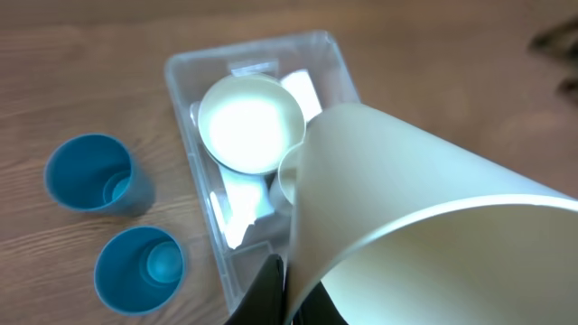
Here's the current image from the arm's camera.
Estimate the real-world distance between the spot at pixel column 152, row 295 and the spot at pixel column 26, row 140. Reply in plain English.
The segment joining the spot at pixel column 152, row 295 and the spot at pixel column 26, row 140 has a length of 34.3 centimetres.
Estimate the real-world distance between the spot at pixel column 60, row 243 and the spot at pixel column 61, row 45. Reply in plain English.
The segment joining the spot at pixel column 60, row 243 and the spot at pixel column 61, row 45 has a length of 35.5 centimetres.
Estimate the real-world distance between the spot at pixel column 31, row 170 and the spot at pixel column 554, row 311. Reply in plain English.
The segment joining the spot at pixel column 31, row 170 and the spot at pixel column 554, row 311 has a length of 62.8 centimetres.
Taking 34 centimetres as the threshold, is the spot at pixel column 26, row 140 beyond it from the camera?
yep
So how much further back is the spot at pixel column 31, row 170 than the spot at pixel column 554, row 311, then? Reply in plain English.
Along the optical axis, the spot at pixel column 31, row 170 is offset behind the spot at pixel column 554, row 311 by 35.8 centimetres.
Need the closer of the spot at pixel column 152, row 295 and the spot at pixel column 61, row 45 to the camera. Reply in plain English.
Out of the spot at pixel column 152, row 295 and the spot at pixel column 61, row 45, closest to the camera is the spot at pixel column 152, row 295.
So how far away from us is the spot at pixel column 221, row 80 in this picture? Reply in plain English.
Seen from the camera, the spot at pixel column 221, row 80 lies at a depth of 47.2 centimetres.
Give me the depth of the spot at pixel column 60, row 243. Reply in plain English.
The range from the camera to the spot at pixel column 60, row 243 is 44.8 centimetres.
